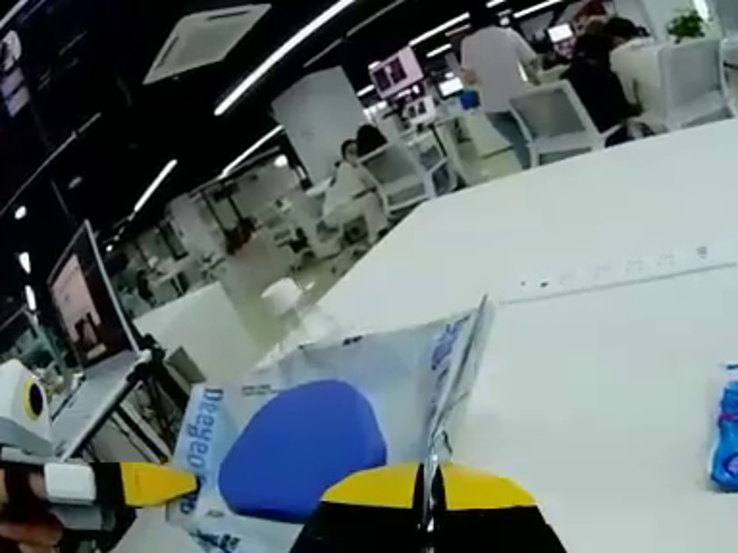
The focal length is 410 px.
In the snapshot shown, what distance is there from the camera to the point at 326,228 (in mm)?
3908

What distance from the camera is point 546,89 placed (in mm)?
1711

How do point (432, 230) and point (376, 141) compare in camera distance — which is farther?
point (376, 141)

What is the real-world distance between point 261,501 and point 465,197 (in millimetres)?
970

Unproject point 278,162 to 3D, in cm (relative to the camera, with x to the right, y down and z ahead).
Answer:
(-127.2, -155.2, 536.7)

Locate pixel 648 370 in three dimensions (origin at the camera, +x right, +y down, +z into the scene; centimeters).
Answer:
(22.4, 7.7, 26.7)

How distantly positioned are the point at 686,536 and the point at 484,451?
17.8 centimetres

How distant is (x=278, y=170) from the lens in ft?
17.57

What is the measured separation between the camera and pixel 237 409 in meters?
0.24

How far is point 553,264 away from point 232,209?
538.5cm

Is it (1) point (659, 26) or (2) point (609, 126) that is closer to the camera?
(2) point (609, 126)

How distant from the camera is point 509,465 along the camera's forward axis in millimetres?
272

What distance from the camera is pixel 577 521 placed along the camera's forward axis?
0.20 m

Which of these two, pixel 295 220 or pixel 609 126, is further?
pixel 295 220

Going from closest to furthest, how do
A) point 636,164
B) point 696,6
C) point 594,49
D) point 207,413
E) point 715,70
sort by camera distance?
point 207,413, point 636,164, point 715,70, point 594,49, point 696,6

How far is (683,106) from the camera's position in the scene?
137.8cm

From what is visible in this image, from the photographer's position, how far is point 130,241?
5008mm

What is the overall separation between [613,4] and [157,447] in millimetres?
6643

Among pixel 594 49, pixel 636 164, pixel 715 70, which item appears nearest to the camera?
pixel 636 164

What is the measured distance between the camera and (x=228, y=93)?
4734 millimetres

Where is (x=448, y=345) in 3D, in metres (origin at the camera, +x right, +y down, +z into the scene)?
(0.032, 0.029, 0.164)

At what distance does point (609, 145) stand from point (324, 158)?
434.4cm

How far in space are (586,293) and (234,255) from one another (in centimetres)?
533.7
